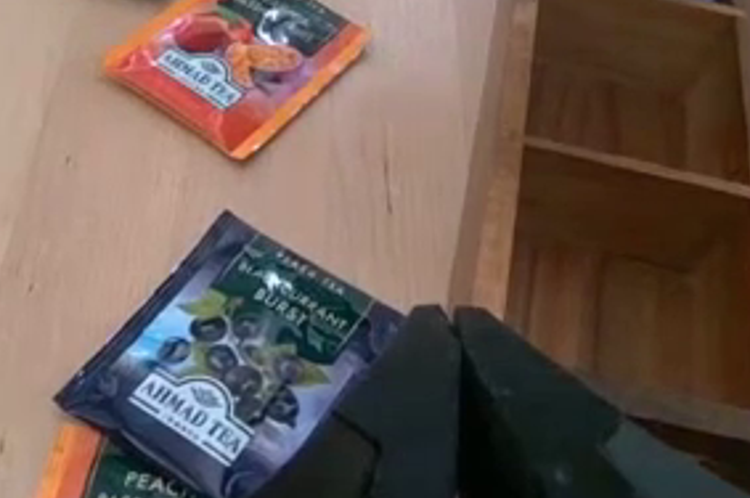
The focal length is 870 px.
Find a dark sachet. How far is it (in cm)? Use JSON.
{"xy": [229, 366], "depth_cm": 23.4}
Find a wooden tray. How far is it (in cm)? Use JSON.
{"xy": [621, 242], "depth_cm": 26.2}
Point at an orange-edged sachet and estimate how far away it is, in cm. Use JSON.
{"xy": [245, 49], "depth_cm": 30.6}
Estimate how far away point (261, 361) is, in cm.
23.6
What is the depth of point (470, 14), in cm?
33.7
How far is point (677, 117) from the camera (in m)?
0.30
